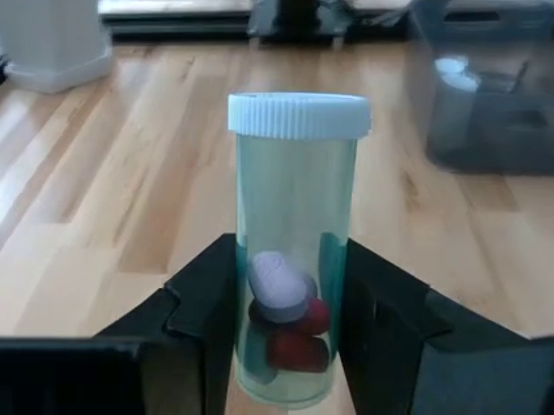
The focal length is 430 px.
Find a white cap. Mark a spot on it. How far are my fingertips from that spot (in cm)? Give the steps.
Where the fingertips would meet: pixel (288, 255), depth ≈ 11.0 cm
White cap: pixel (296, 116), depth ≈ 7.5 cm
Ahead = object depth - fingertip depth = 7.5 - 11.0 = -3.5 cm
Right of the fingertips ≈ -0.2 cm
Down from the fingertips ≈ -3.0 cm
Distance = √(ahead² + right² + down²) = √((-3.5)² + (-0.2)² + (-3.0)²) = 4.6 cm
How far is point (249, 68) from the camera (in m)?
0.537
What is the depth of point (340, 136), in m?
0.077
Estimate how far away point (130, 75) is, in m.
0.538
